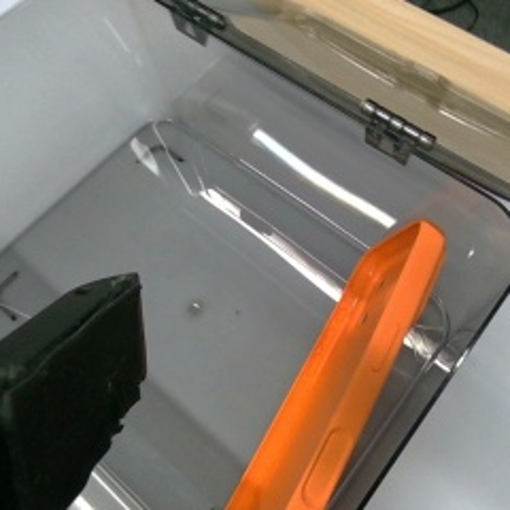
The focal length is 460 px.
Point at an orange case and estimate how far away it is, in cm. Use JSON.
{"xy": [398, 281], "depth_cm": 16.9}
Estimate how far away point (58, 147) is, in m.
0.257
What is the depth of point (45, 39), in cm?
21.6
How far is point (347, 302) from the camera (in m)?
0.238
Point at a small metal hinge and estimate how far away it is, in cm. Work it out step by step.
Pixel: (396, 137)
Edge pixels: (383, 150), (400, 118)
Span in pixels = √((400 − 383)² + (150 − 118)²) = 36 px
True span ≈ 1.3 cm
Distance from the camera = focal length × true span ÷ span in pixels = 460 × 1.3 ÷ 36 = 16.6 cm
